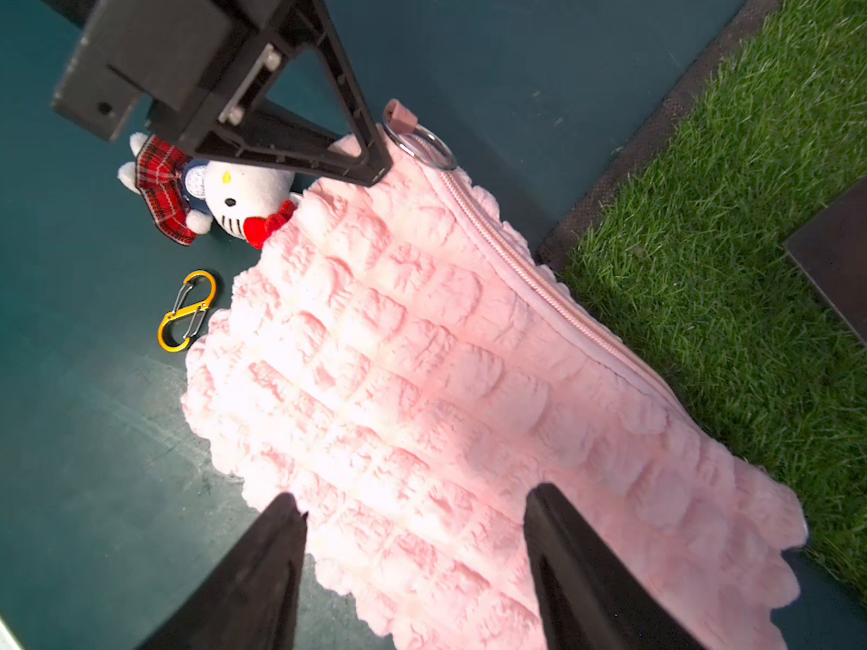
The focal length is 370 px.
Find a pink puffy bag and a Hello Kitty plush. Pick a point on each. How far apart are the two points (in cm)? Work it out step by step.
Pink puffy bag: pixel (447, 366), depth ≈ 16.1 cm
Hello Kitty plush: pixel (231, 191), depth ≈ 20.4 cm
Difference across the image ≈ 14.3 cm
Depth difference = 20.4 - 16.1 = 4.3 cm
Straight-line distance = √(difference across the image² + depth difference²) = √(14.3² + 4.3²) = 14.9 cm
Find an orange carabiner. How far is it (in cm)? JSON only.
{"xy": [186, 311], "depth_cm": 23.5}
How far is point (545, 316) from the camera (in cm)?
16.2
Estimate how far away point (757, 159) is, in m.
0.23
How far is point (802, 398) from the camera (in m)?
0.21
